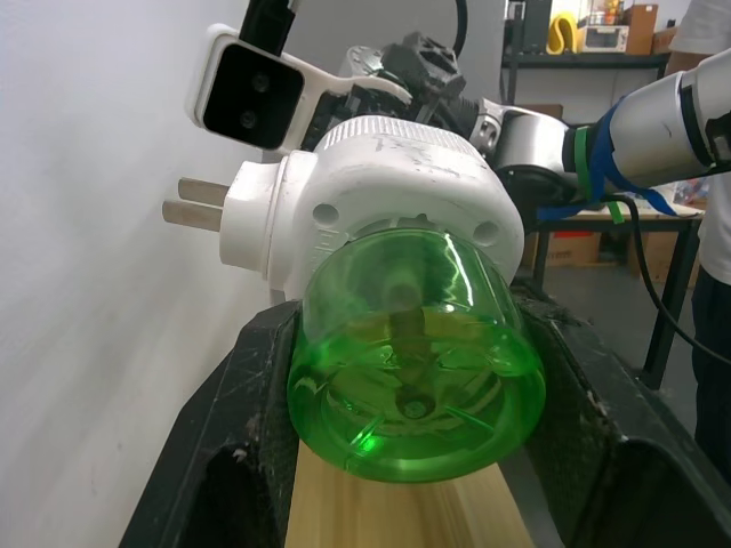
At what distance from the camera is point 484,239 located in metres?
0.100

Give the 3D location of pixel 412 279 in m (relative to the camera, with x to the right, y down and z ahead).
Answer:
(0.008, 0.001, 0.074)

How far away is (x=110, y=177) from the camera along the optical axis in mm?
241

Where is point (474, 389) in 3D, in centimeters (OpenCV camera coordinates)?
(1.8, 1.9, 7.4)

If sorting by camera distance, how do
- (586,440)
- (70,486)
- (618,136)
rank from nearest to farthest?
(586,440) < (70,486) < (618,136)

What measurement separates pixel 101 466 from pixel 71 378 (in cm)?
5.4

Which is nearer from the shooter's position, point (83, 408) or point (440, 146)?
point (440, 146)

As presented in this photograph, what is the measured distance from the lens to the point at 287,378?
0.073 meters

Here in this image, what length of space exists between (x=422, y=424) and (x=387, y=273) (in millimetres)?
26

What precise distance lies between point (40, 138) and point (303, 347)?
0.596 feet

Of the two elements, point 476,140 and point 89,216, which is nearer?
point 89,216

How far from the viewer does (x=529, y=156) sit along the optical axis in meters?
0.295

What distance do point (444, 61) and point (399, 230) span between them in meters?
0.179

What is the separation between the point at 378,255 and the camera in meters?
0.082

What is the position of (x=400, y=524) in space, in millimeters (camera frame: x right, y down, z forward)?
(30, 216, 385)

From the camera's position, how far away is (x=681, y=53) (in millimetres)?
696

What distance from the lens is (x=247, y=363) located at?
2.69 inches

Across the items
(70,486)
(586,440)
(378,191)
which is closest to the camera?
(586,440)

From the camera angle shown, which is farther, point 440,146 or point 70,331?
point 70,331

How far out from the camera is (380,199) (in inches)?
3.63

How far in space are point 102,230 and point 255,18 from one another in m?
0.132

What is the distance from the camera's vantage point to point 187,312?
13.74 inches

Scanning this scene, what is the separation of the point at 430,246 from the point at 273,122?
14.2 centimetres
